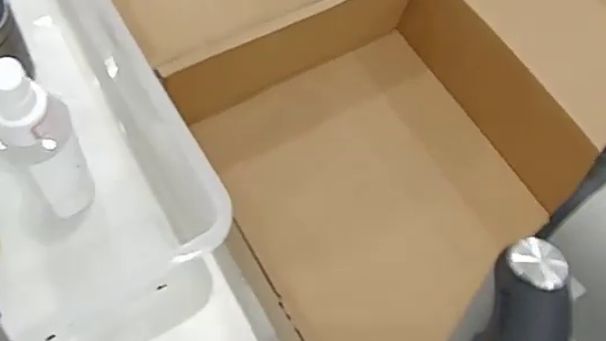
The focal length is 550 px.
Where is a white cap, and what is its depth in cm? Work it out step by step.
Position in the image: (16, 101)
Endpoints: (10, 57), (21, 126)
Span in pixels = √((21 − 10)² + (126 − 57)²) = 70 px
Actual span ≈ 3.1 cm
Depth = focal length × actual span / span in pixels = 550 × 3.1 / 70 = 24.4 cm
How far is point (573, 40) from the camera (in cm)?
40.8
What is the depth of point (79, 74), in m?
0.392
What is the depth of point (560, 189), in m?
0.359
